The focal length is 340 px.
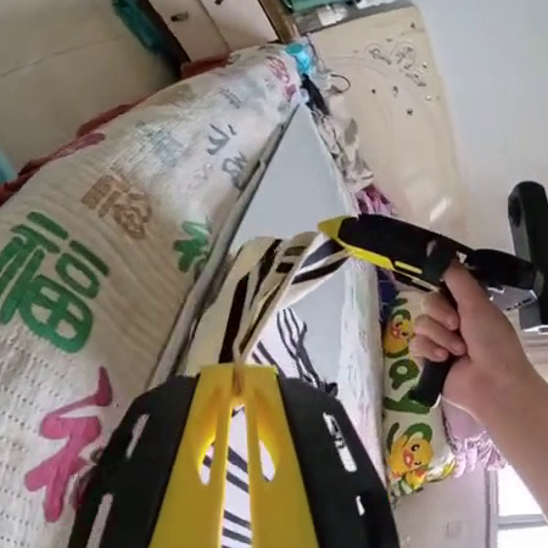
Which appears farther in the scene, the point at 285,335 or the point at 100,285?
the point at 285,335

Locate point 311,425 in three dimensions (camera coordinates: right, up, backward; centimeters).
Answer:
(1.1, -4.1, -8.8)

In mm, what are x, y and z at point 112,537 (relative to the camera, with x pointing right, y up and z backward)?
(-33, -52, -50)

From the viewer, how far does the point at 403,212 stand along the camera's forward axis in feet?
6.05

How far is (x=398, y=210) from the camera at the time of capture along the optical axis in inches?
70.32

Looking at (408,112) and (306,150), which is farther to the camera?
(408,112)

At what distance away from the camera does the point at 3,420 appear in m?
0.13

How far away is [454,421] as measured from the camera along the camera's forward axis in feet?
3.56

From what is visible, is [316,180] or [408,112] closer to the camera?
[316,180]

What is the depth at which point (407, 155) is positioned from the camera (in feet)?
5.38

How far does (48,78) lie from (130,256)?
82.0 cm

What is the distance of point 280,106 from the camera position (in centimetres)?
77.6

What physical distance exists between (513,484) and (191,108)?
2078 mm

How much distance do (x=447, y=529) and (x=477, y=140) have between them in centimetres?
186.6

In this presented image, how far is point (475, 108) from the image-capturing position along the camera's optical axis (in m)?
1.44

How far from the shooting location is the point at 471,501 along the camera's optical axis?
1.23 m

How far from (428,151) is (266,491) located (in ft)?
6.12

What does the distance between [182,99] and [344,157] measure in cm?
93.9

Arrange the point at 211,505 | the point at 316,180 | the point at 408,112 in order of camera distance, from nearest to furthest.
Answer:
the point at 211,505, the point at 316,180, the point at 408,112

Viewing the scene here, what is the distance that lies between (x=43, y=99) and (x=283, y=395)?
0.96m

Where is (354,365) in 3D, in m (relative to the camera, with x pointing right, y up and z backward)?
(0.221, -0.238, -0.883)

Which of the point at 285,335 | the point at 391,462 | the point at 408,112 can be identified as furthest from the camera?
the point at 408,112

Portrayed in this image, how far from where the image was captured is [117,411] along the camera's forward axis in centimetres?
20.4
